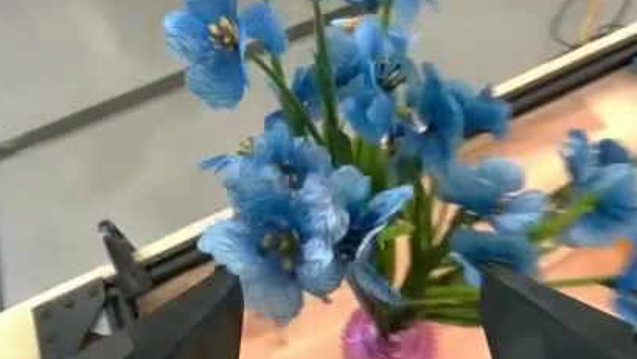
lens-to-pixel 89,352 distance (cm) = 6.7
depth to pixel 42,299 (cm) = 41.3
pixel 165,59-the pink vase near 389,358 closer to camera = pink vase near 389,358
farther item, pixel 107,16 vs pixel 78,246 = pixel 107,16
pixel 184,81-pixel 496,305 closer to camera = pixel 496,305
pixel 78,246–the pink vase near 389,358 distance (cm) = 134.2
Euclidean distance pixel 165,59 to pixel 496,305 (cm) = 180.5
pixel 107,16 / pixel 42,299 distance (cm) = 174.4
